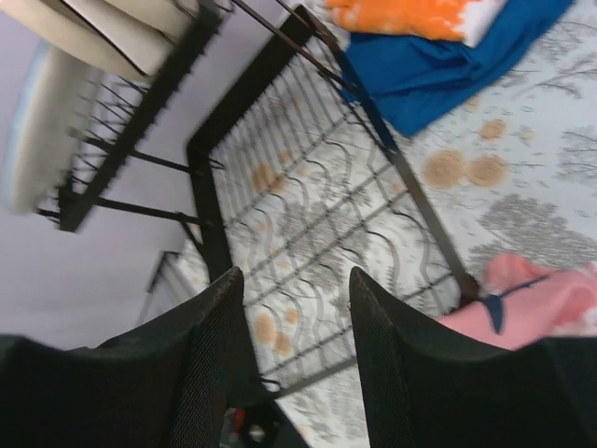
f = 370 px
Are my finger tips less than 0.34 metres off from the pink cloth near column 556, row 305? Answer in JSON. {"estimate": true}
